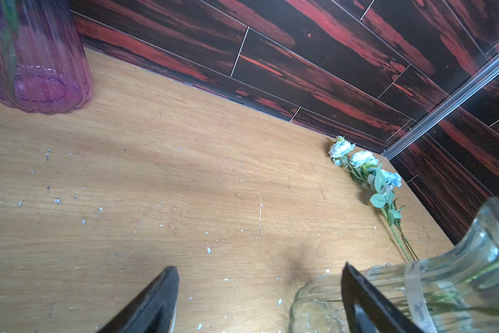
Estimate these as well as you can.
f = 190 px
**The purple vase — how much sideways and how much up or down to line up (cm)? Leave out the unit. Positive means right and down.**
[-25.5, -7.9]

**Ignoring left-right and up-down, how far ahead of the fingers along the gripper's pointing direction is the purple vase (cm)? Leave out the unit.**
17.8

